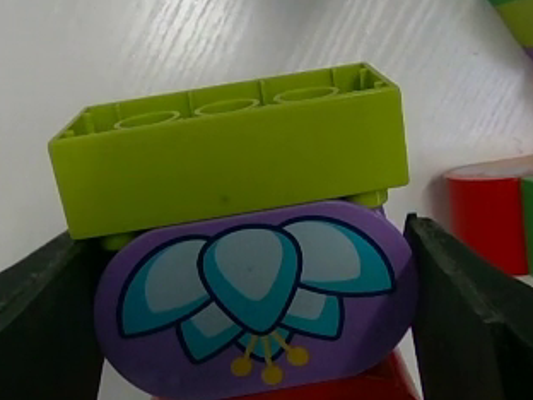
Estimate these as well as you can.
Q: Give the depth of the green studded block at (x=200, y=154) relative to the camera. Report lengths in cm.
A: The depth is 12.0 centimeters.
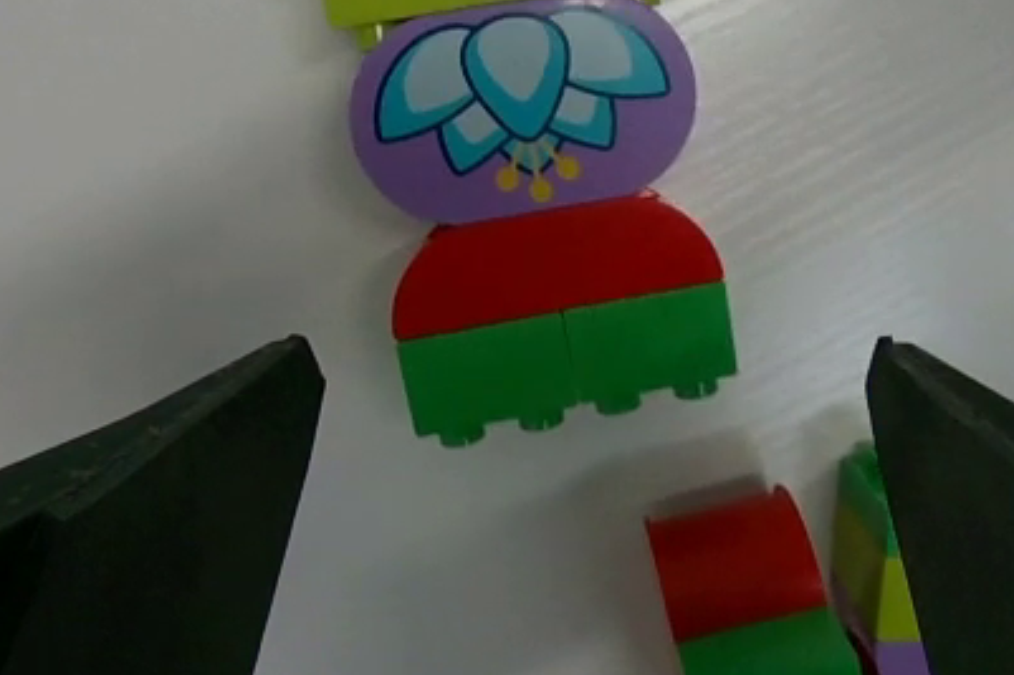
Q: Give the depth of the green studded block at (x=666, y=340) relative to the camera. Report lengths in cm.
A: The depth is 18.9 centimeters.
